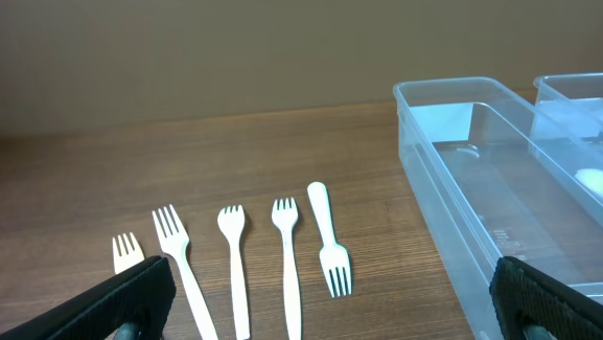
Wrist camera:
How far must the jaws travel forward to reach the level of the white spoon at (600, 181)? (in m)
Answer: approximately 0.212 metres
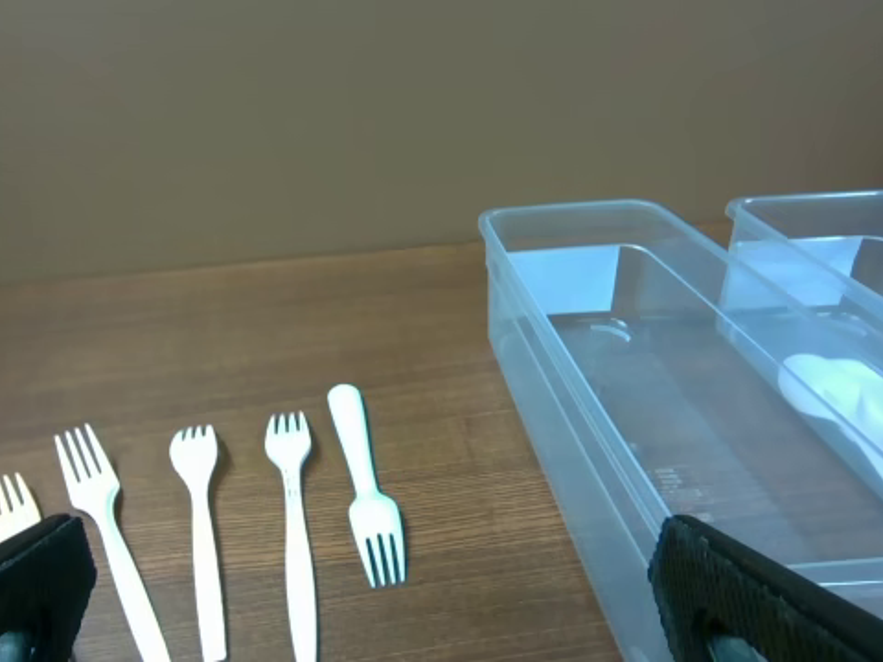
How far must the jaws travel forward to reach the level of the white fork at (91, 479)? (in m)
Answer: approximately 0.211 metres
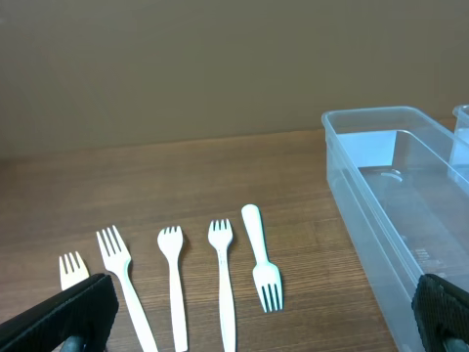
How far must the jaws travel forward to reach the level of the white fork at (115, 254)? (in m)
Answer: approximately 0.211 metres
